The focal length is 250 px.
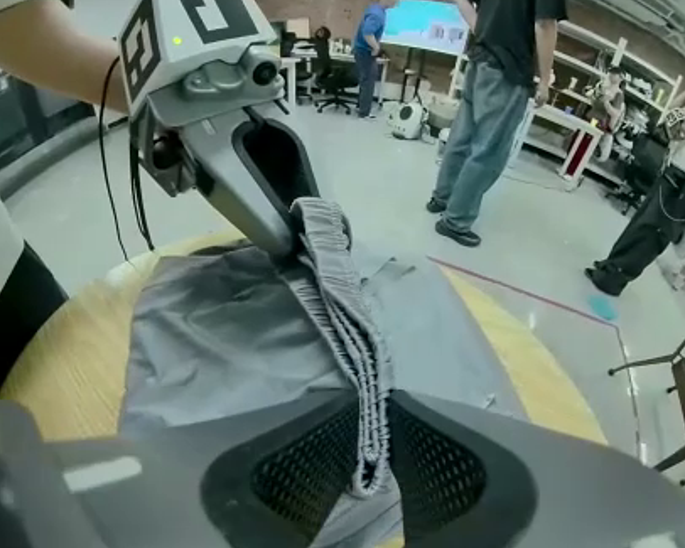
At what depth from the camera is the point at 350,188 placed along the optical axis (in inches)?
70.88

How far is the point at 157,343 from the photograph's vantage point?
190 mm

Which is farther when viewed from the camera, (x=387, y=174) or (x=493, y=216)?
(x=387, y=174)

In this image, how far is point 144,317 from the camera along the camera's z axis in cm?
20.0

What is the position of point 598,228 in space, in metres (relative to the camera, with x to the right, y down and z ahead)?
(2.353, -0.420, 1.653)

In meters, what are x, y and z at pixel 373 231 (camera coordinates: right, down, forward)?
(0.181, -0.249, 1.474)

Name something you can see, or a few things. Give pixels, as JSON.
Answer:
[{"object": "gathered waistband", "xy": [343, 299]}]

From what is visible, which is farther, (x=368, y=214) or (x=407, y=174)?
(x=407, y=174)

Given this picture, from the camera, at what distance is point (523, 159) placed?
2.579 m

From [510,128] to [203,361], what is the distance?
56.94 inches

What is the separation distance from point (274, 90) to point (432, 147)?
281.7cm

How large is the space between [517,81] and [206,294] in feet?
4.615

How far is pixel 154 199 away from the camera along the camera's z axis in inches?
65.63

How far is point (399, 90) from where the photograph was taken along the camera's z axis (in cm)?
351.1

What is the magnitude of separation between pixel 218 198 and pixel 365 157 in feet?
7.507

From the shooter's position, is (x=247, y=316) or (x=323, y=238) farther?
(x=247, y=316)

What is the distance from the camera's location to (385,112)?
130.51 inches

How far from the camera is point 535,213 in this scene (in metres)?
1.717
